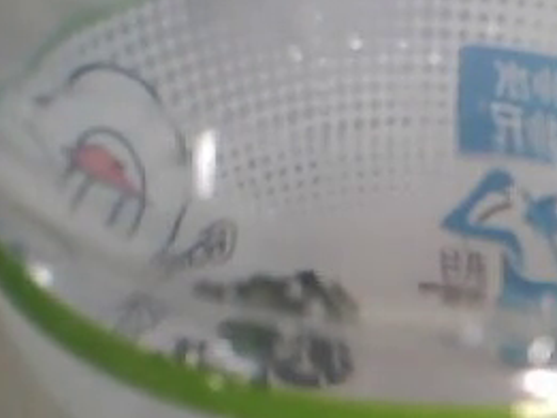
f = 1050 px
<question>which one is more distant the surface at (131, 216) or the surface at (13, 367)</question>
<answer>the surface at (131, 216)</answer>
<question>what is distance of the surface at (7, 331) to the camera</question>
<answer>about 250 millimeters</answer>
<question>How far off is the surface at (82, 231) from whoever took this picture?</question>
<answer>about 275 millimeters</answer>
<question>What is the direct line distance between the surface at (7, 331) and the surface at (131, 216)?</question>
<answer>about 45 millimeters</answer>
